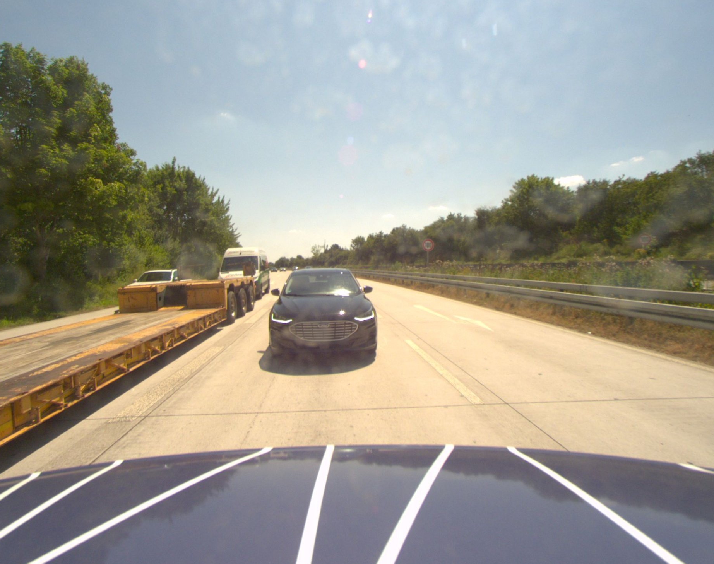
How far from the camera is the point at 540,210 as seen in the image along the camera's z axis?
36505 millimetres

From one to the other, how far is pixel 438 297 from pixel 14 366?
14.4 m

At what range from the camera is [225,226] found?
4020cm

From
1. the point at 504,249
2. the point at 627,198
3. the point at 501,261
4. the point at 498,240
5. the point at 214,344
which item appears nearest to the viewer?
the point at 214,344

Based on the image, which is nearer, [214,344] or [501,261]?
[214,344]

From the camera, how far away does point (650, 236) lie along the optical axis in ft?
78.9

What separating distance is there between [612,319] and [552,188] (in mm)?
33938

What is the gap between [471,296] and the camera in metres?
14.7

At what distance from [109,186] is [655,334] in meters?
19.1

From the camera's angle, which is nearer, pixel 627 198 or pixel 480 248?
pixel 627 198

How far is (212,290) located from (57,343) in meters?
3.51

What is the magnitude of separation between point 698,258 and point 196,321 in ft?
85.4

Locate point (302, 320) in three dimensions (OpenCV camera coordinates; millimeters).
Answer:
(-849, 573, 5257)

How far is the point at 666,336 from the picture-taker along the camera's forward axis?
6.89m

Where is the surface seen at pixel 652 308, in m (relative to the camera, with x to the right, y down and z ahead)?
(5.88, 0.52, 7.58)

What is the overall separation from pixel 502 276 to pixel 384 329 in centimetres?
728

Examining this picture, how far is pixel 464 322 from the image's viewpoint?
32.0 feet

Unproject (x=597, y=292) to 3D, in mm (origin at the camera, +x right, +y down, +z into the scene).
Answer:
(5362, 218, 8394)

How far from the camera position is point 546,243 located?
3538 centimetres

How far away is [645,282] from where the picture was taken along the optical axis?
8.13 m

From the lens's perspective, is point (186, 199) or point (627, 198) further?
point (186, 199)

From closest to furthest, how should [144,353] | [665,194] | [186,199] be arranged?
[144,353] → [665,194] → [186,199]

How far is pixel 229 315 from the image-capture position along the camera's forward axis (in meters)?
9.13
